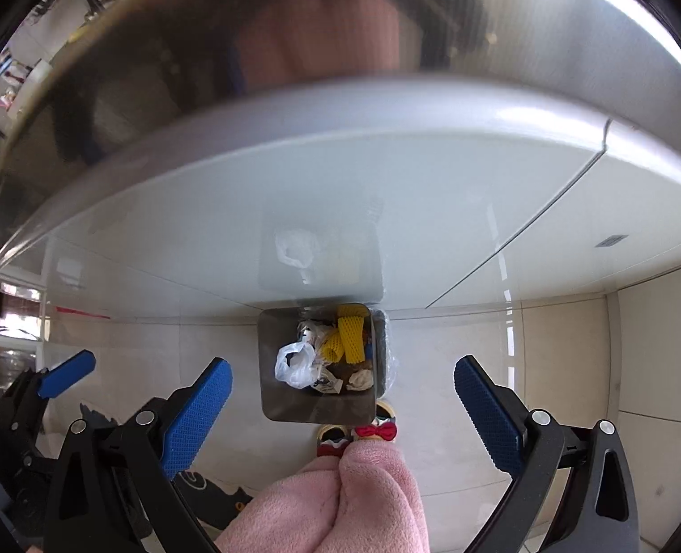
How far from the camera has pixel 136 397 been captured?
84.7cm

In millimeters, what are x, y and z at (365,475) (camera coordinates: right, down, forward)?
(53, 419, 468)

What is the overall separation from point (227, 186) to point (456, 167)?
0.349 ft

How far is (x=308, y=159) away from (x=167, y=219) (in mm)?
101

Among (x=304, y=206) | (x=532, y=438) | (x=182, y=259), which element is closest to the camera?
(x=532, y=438)

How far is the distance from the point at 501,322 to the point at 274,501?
76.3 centimetres

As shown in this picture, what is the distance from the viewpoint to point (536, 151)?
0.088 meters

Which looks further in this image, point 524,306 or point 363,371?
point 524,306

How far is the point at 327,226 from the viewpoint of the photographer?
0.175m

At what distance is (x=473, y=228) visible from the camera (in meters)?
0.182

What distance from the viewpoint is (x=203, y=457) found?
29.82 inches

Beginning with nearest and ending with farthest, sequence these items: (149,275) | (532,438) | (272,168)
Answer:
(532,438)
(272,168)
(149,275)

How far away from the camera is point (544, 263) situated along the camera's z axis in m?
0.285

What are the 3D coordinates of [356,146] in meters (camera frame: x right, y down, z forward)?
(0.006, -0.050, 0.098)

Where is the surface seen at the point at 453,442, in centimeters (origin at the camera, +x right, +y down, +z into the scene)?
(34.3, 49.8, 67.0)

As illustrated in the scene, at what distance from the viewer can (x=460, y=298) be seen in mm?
564

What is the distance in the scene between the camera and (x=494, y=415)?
0.070 metres

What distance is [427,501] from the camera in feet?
2.083

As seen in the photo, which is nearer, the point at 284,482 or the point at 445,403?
the point at 284,482

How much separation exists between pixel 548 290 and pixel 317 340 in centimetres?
56.3

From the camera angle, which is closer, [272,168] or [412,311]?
[272,168]

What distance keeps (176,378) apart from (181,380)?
0.088 feet

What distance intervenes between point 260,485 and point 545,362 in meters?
1.034
